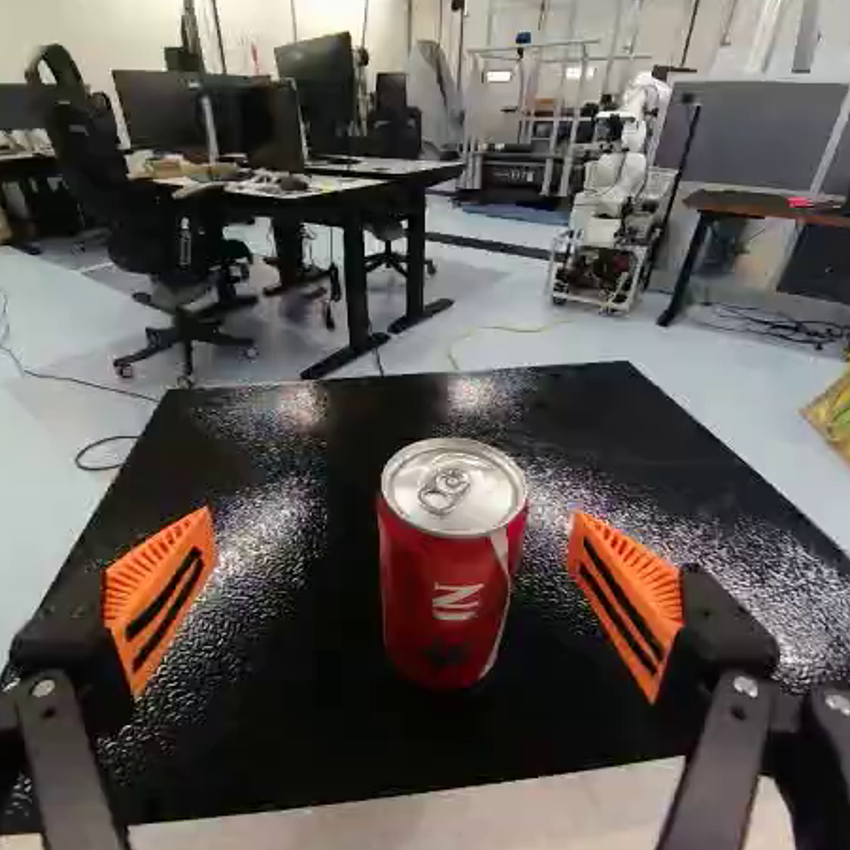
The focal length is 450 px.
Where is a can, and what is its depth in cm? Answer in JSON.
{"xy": [454, 493], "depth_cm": 16.7}
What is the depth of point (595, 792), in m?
0.175
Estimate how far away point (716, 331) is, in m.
2.499
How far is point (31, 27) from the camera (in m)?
4.055
